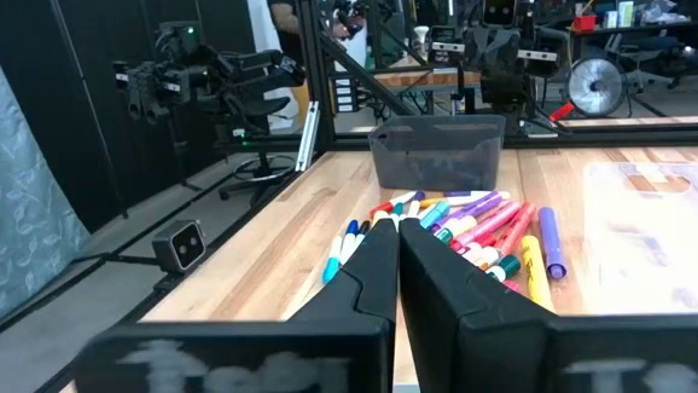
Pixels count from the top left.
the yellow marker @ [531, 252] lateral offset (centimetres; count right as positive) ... 15.6
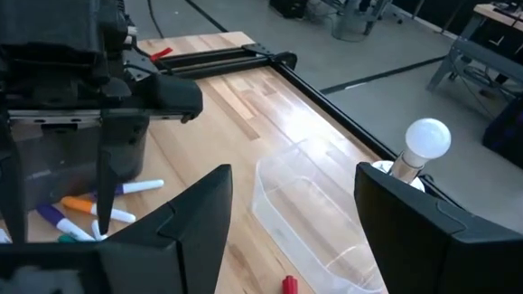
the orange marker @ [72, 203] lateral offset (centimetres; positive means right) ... -24.8
